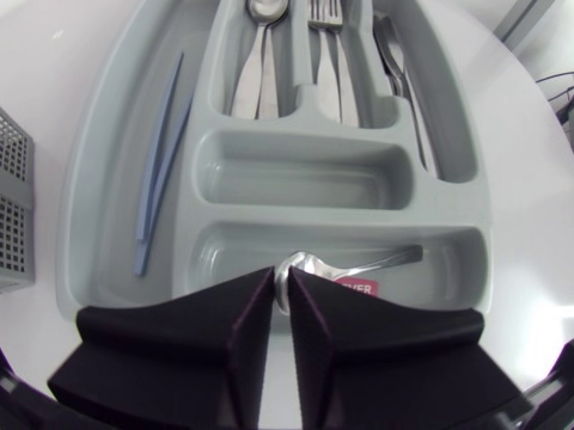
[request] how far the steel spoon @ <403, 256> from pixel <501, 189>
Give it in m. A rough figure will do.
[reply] 0.15 meters
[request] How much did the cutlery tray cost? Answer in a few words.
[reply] Can't tell from the photo.
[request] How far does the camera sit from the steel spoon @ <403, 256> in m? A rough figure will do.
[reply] 0.18 meters
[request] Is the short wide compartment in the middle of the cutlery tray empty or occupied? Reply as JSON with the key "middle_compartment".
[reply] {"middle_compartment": "empty"}
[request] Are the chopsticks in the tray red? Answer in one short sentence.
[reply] No, they are blue.
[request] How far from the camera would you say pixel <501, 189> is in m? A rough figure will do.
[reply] 0.21 meters
